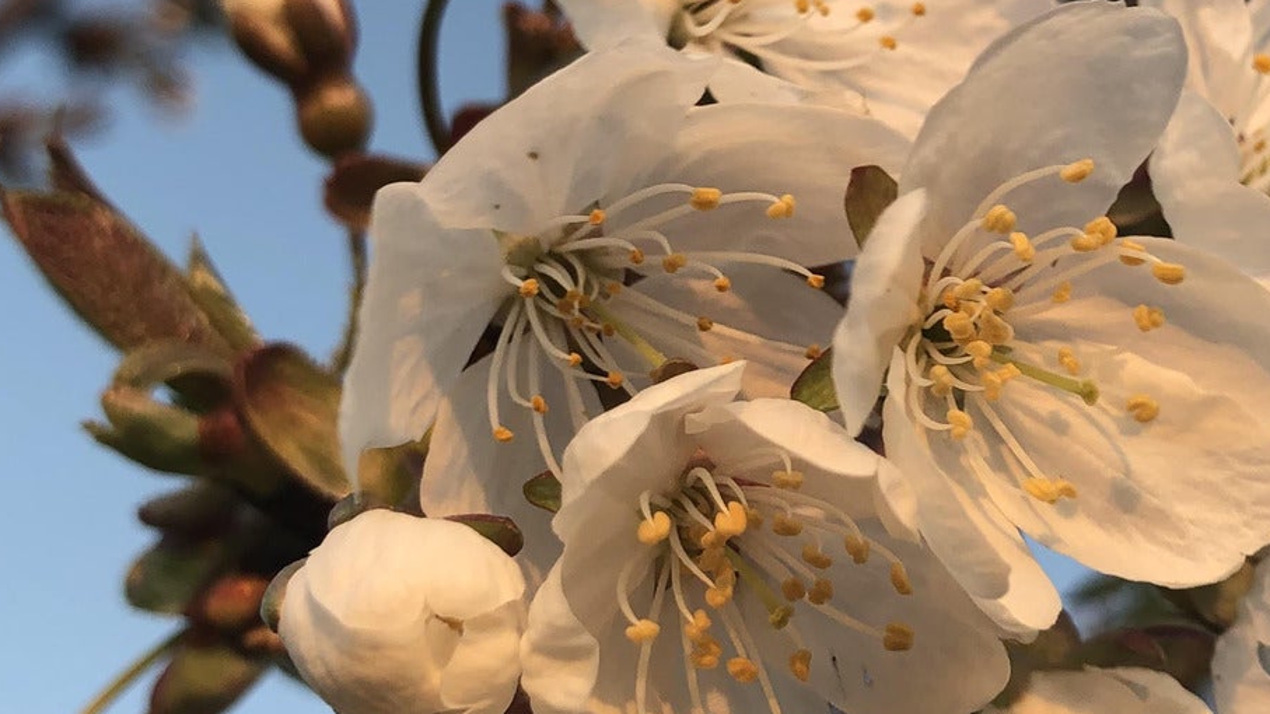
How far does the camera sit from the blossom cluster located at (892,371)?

10.4 cm.

